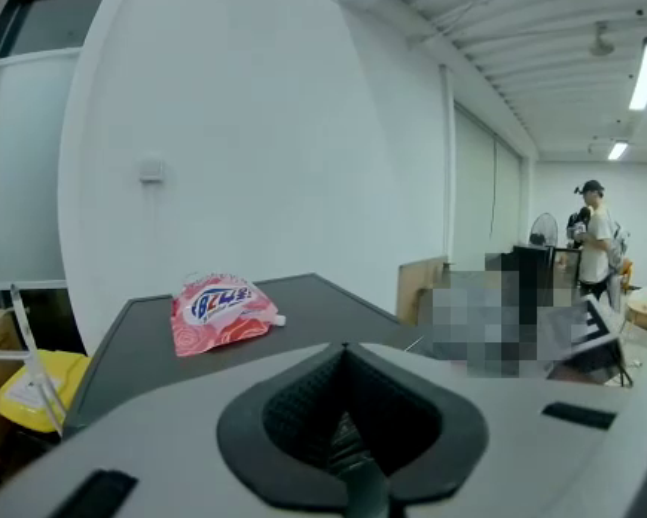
What's the range from the camera to point <454, 69> in metres? Just the number. 1.36
What's the depth to point <198, 359> in metres? Just the number. 0.34
Can you tell how far point <445, 125> is from the camera in metres? Just the number. 1.46
Can you tell how far point <429, 164> is from the camera in metres? Just the number. 1.42
Could you check if point <405, 161> is closer to the camera than 0.7 m? Answer yes or no. No
Say whether point <420, 289> is located less than 3.5 m from the camera that shot this. Answer yes or no. Yes
What depth does the camera see point <296, 177> at in metres? Just the number. 0.97
What's the straight distance from point <420, 289> over to point <198, 359> in metres? Just the number. 1.53
